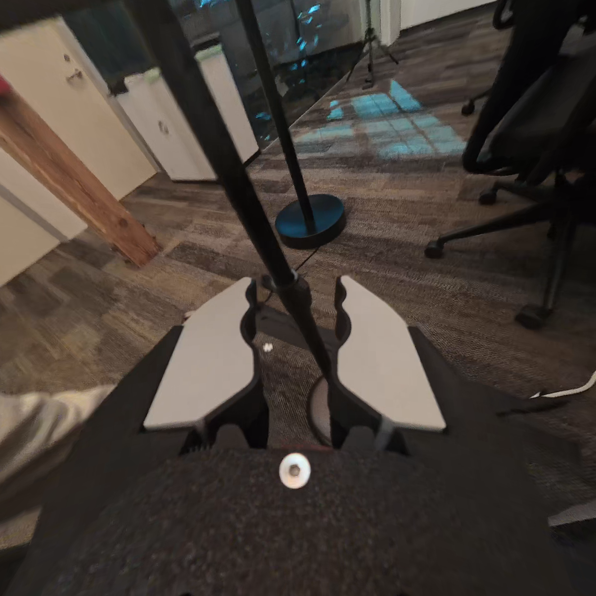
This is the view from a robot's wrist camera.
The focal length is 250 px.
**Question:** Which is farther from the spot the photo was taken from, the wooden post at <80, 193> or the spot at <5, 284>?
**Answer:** The spot at <5, 284> lies farther out.

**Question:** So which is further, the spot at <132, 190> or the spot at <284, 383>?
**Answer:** Probably the spot at <132, 190>.

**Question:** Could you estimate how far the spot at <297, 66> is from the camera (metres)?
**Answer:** It's 2.7 m away.

